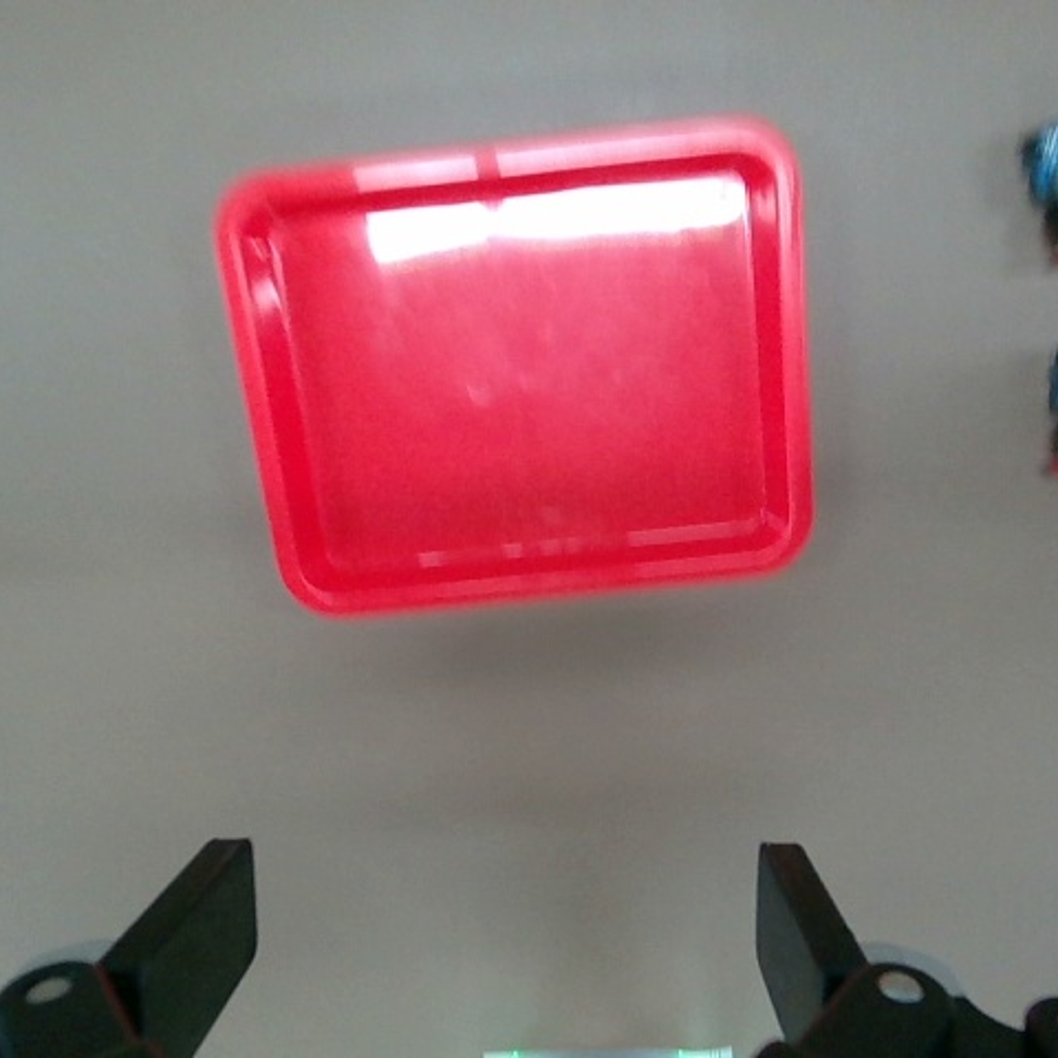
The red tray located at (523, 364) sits 52.5 centimeters from the camera.
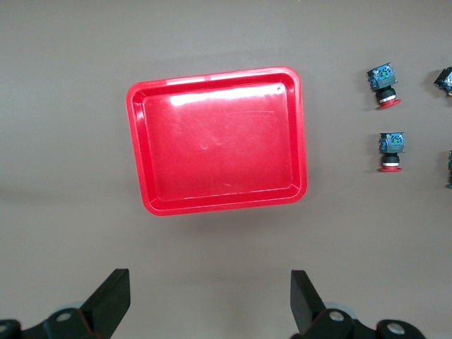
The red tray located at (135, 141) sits 52.9 centimeters from the camera.
